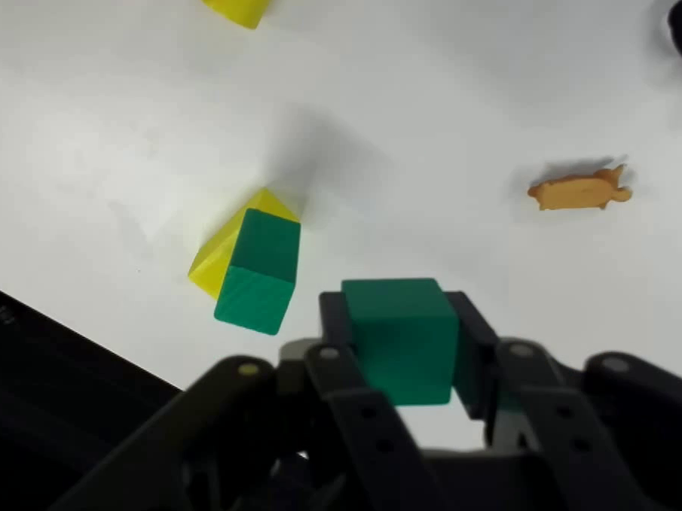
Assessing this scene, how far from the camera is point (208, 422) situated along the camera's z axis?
0.099 meters

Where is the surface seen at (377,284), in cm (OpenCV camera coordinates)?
(1.1, 0.9, 17.0)

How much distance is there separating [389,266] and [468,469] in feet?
0.785

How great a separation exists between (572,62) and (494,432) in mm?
212

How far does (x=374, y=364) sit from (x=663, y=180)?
9.27 inches

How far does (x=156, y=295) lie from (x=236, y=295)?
4.93 inches

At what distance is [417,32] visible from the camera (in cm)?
26.7

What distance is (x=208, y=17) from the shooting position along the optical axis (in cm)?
26.1

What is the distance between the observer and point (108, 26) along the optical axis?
10.29 inches

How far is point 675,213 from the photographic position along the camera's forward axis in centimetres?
31.7

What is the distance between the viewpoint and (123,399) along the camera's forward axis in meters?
1.319

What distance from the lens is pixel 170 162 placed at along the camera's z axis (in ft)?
0.970

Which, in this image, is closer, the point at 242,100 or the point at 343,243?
the point at 242,100

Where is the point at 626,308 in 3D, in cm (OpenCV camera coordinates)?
(17.1, 3.2, 34.9)

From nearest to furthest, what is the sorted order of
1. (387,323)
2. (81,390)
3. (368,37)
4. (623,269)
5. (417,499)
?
(417,499) → (387,323) → (368,37) → (623,269) → (81,390)

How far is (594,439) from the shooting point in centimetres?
9.4

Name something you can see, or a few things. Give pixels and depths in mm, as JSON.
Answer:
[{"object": "green cube", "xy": [402, 362], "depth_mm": 149}, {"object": "yellow block", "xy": [214, 254], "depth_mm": 292}, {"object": "green block", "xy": [261, 271], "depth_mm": 231}, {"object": "tabletop", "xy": [36, 110], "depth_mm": 280}]

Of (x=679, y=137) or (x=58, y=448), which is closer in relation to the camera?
(x=679, y=137)
